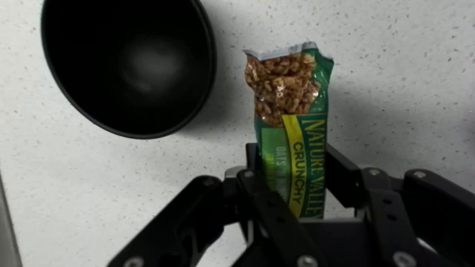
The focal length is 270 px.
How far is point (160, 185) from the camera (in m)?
0.299
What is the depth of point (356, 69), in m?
0.229
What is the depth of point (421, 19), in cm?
21.0
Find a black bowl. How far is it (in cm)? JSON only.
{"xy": [131, 48], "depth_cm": 23.4}
